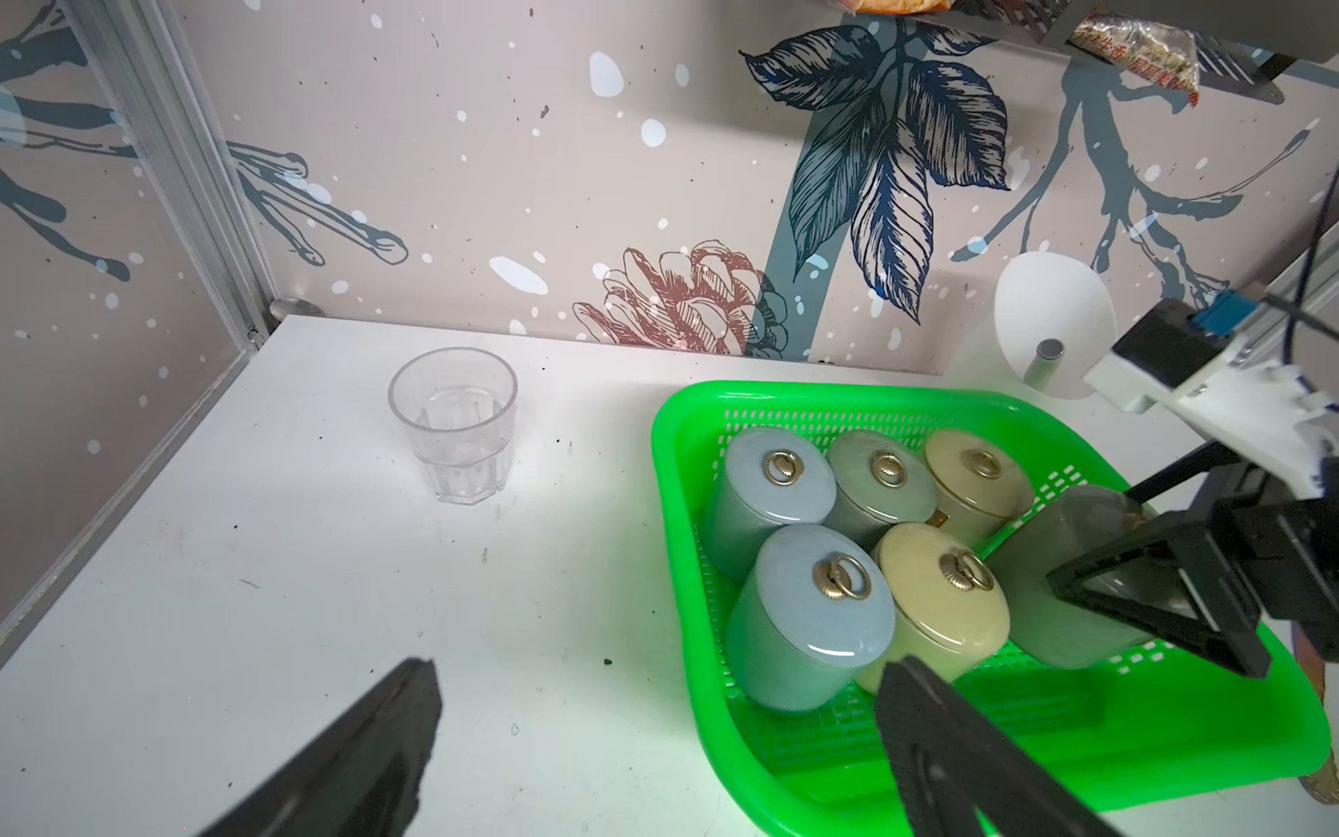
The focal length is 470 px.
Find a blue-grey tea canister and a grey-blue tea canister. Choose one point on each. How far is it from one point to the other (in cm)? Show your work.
Blue-grey tea canister: pixel (886, 483), depth ≈ 32.1 cm
Grey-blue tea canister: pixel (811, 623), depth ≈ 23.3 cm
Gap across the image ≈ 9.4 cm
Depth gap = 32.1 − 23.3 = 8.8 cm
Total distance = √(gap across the image² + depth gap²) = √(9.4² + 8.8²) = 12.9 cm
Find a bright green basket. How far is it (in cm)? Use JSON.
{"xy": [1146, 727], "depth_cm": 30.9}
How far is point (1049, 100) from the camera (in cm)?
46.1
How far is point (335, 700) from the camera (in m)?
0.269
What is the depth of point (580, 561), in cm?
35.2
